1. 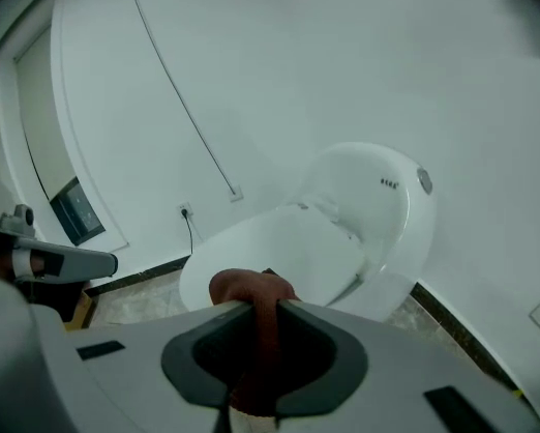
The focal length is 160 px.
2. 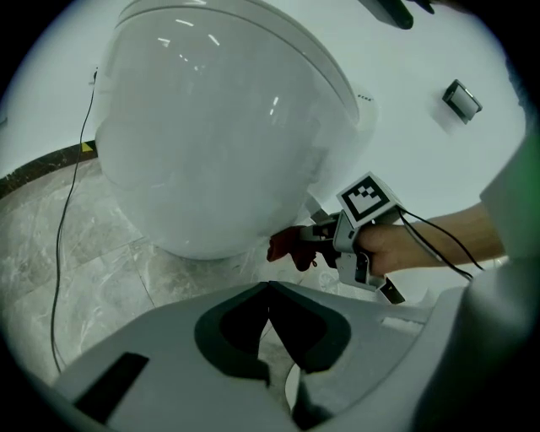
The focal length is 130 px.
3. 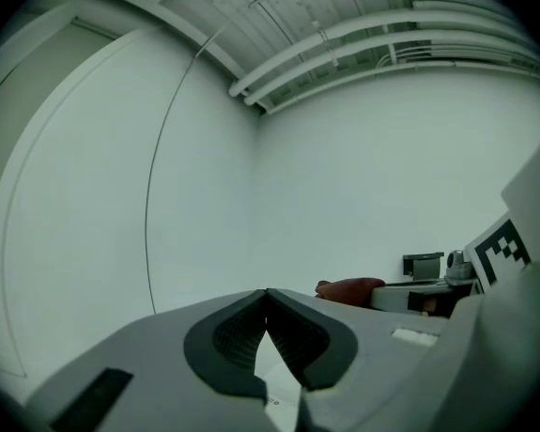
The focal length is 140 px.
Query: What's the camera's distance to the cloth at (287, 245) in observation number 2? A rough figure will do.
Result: About 28 cm from the camera.
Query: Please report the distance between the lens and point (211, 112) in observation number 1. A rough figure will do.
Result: The camera is 75 cm from point (211, 112) in observation number 1.
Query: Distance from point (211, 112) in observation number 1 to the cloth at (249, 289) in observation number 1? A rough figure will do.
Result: I get 95 cm.
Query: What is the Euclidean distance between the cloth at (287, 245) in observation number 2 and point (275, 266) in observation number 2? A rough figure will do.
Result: About 18 cm, straight-line.
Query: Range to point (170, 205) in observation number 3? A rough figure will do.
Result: About 69 cm.
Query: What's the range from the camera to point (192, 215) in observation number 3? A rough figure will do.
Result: Approximately 79 cm.
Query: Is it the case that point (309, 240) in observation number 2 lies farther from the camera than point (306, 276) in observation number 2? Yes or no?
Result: No.
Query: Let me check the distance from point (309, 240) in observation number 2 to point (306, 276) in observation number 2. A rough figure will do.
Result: I'd say 28 cm.
